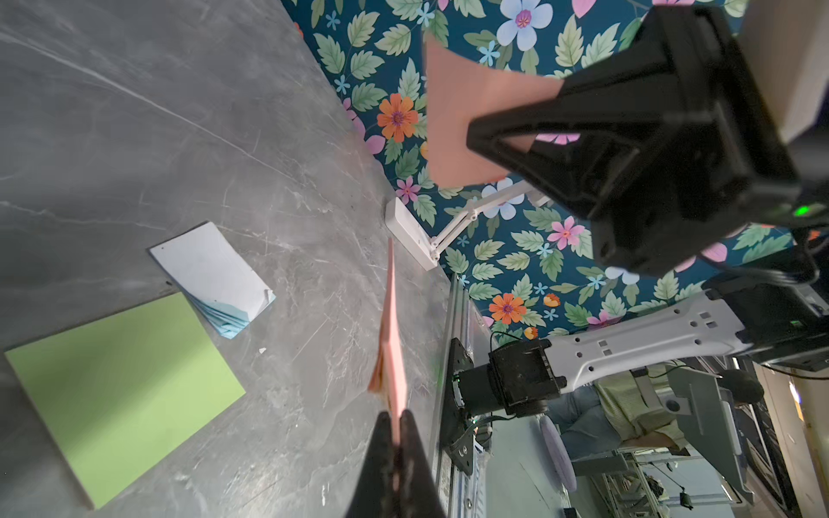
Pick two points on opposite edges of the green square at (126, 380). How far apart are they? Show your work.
True size ~ 7.7 cm
Endpoints: (91, 323), (171, 451)
Size in the image = sqrt((171 - 91)**2 + (451 - 323)**2) = 151 px
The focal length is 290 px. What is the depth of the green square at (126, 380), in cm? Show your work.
Depth = focal length * true size / size in the image = 290 * 7.7 / 151 = 14.8 cm
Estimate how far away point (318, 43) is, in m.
0.588
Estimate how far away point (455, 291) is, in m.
0.680
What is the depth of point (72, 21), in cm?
20.9
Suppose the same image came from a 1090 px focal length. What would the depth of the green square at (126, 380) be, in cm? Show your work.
Depth = focal length * true size / size in the image = 1090 * 7.7 / 151 = 55.6 cm
